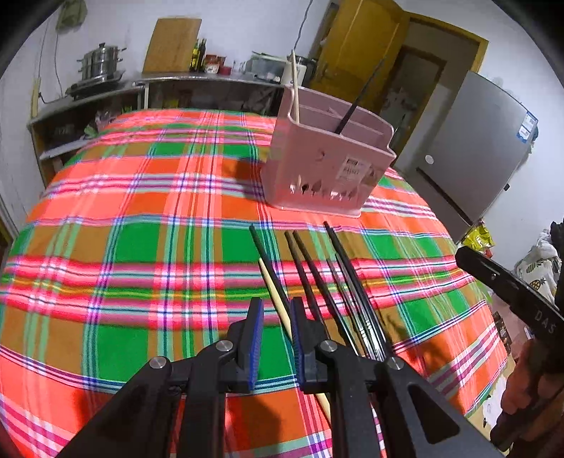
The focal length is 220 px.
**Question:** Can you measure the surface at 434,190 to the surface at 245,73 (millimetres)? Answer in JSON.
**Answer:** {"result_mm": 1533}

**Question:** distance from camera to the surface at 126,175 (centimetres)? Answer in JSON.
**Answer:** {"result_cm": 23.5}

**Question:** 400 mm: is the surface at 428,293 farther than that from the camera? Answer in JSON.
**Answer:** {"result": false}

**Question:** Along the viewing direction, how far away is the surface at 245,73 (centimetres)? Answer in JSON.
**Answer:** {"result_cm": 135.6}

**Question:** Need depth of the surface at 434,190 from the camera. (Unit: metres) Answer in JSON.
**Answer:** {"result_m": 1.025}

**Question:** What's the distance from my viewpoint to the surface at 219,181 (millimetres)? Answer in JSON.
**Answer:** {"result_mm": 276}

